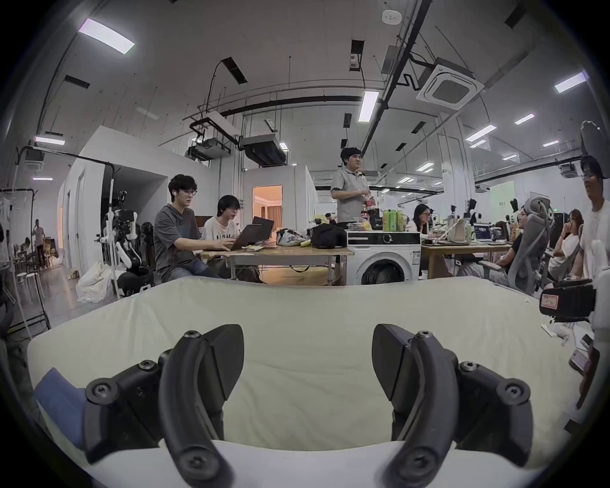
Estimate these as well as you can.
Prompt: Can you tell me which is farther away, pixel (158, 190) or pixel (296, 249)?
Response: Pixel (158, 190).

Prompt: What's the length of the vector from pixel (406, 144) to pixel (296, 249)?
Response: About 8.85 m.

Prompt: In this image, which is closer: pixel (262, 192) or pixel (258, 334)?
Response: Pixel (258, 334).

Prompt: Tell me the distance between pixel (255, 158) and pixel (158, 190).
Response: About 3.12 m.

